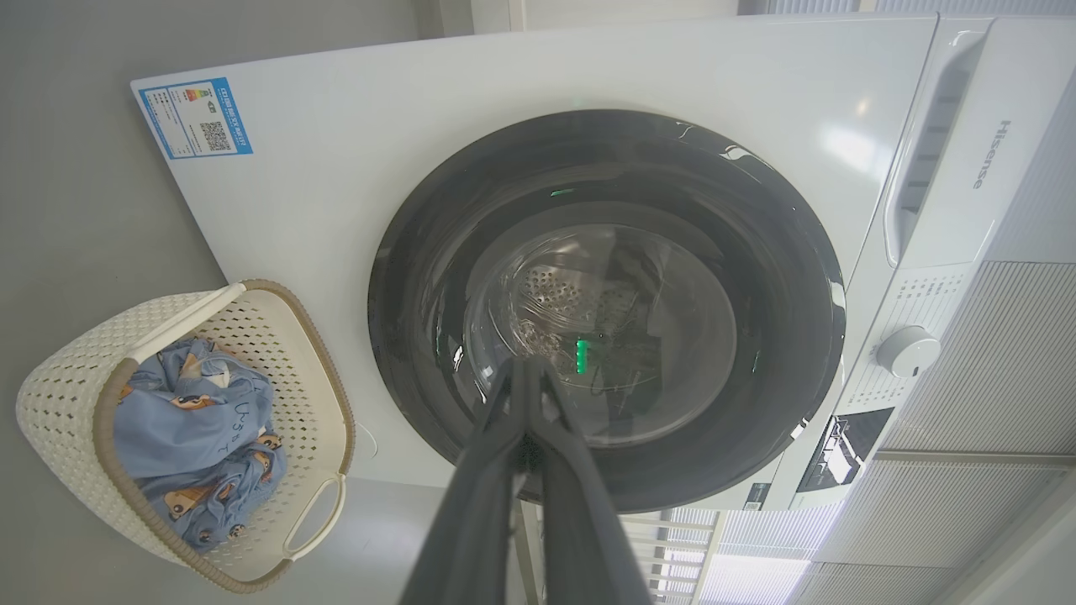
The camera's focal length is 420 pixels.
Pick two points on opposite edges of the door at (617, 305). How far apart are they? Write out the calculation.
Physical size: about 43.0 cm
Opposite edges: (382, 239), (835, 368)
Size in the image = sqrt((835 - 382)^2 + (368 - 239)^2) = 471 px
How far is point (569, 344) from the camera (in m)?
0.499
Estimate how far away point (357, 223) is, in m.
0.405
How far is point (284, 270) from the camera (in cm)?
44.8
